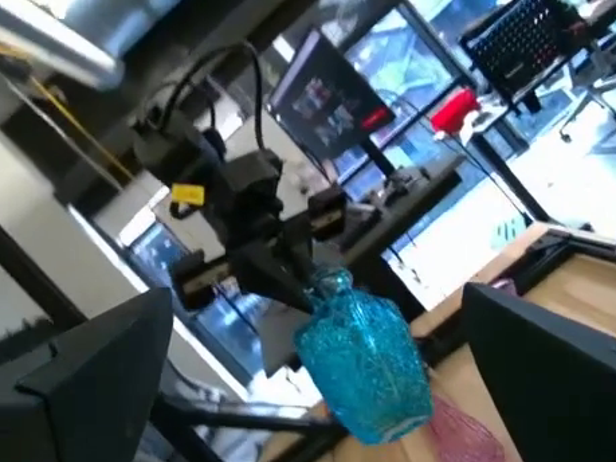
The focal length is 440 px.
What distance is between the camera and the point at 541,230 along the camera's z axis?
2.788 feet

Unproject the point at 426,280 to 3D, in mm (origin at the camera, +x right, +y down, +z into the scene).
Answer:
(833, 349, 3172)

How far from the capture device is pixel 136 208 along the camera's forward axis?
3.68 m

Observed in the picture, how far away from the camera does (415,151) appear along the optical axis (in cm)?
385.9

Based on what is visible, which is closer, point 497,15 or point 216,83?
point 497,15

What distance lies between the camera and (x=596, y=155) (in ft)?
9.90

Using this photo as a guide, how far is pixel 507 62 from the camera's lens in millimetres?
2185

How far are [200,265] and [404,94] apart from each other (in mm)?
3722

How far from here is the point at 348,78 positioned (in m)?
1.18

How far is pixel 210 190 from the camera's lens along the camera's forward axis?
398mm

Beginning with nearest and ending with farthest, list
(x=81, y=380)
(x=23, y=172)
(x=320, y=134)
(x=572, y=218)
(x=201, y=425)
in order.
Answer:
1. (x=81, y=380)
2. (x=201, y=425)
3. (x=320, y=134)
4. (x=572, y=218)
5. (x=23, y=172)

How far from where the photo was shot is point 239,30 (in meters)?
3.50

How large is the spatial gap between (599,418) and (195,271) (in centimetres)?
33.7

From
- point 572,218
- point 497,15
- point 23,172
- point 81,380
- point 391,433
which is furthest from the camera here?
point 23,172

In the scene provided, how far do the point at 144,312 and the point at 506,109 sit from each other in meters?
2.51

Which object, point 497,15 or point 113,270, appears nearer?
point 497,15

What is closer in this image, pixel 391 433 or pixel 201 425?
pixel 391 433

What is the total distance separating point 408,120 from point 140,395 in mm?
3955

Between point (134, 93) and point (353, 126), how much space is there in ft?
9.23

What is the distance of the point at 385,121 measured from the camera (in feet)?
3.92

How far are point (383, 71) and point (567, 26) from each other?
1698 millimetres

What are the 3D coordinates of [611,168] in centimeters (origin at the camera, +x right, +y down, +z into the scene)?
(182.3, -37.7, 274.3)

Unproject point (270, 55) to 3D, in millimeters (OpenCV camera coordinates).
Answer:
(-320, -1464, 3623)
